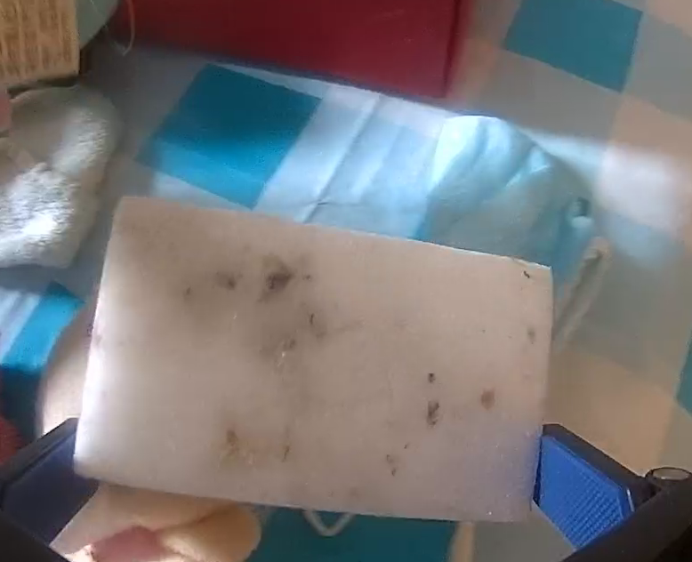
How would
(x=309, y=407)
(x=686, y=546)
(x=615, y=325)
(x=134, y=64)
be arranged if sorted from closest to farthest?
(x=686, y=546) → (x=309, y=407) → (x=615, y=325) → (x=134, y=64)

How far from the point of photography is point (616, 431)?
20.3 centimetres

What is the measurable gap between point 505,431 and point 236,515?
57 mm

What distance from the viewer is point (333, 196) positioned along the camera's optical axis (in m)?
0.238

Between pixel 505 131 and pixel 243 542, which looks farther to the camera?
pixel 505 131

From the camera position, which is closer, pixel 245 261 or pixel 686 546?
pixel 686 546

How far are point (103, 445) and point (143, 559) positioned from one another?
0.101 ft

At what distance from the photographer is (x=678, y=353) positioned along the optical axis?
0.215 metres

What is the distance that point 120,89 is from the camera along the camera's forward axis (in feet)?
0.863

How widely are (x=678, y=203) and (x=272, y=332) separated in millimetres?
186

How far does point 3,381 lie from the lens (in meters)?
0.206

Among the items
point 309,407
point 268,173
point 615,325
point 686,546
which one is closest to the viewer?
point 686,546

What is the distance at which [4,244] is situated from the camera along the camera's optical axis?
0.222 m

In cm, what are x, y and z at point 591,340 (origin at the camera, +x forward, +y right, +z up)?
(21.5, 8.4, -2.0)

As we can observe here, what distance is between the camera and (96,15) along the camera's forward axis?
0.475ft

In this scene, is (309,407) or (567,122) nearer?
(309,407)

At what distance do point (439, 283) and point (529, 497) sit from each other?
4.8 centimetres

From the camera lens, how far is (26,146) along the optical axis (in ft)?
0.799

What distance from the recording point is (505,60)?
0.261 metres

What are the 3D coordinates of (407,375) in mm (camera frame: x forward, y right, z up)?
(128, 12, -18)

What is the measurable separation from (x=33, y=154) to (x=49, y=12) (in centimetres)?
12.7

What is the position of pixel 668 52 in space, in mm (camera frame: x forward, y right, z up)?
(263, 147, 103)

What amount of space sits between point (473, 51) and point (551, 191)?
79 mm
